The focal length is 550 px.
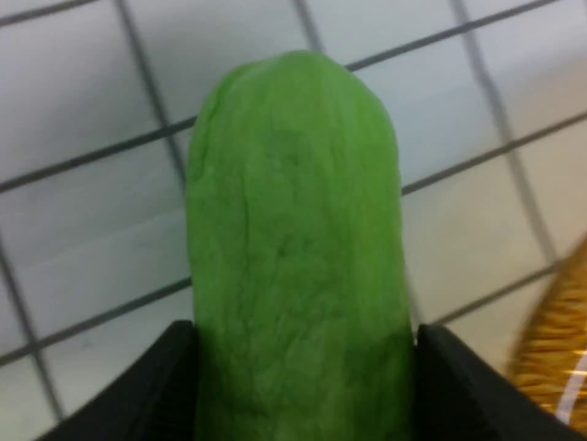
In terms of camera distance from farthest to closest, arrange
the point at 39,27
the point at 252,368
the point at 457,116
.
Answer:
1. the point at 457,116
2. the point at 39,27
3. the point at 252,368

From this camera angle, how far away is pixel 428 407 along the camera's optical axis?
104mm

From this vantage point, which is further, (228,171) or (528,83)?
(528,83)

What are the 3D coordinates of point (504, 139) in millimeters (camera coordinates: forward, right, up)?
(166, 63, 24)

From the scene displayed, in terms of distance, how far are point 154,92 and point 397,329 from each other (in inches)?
3.45

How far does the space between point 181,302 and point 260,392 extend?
49 mm

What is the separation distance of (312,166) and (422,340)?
0.133ft

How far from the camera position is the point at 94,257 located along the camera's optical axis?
0.450ft

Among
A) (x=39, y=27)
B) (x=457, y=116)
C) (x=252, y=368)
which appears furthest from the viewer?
(x=457, y=116)

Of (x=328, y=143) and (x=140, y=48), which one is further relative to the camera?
(x=140, y=48)

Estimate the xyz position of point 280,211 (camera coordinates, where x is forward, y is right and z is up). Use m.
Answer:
(0.100, -0.002, 0.002)

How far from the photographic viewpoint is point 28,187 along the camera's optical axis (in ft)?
0.444

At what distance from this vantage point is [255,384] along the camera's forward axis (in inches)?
3.88

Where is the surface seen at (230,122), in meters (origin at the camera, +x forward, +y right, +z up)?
(0.107, -0.012, 0.019)

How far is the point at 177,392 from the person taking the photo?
0.097 meters

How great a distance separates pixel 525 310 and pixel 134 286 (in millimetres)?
110

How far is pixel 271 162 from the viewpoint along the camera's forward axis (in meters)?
0.102

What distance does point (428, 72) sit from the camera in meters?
0.164

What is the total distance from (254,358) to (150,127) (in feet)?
0.239

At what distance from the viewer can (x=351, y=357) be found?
0.321 ft

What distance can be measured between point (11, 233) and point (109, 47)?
53 millimetres

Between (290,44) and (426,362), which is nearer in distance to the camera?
(426,362)

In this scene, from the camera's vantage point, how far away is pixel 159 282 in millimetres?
140
